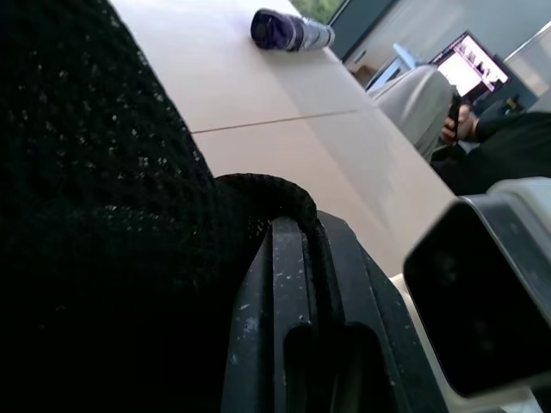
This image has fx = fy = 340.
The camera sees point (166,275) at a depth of 66 millimetres.
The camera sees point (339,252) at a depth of 71 millimetres.
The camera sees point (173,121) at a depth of 72 millimetres.
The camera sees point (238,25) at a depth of 454 millimetres.
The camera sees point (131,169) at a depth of 62 millimetres.
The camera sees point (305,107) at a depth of 434 millimetres.
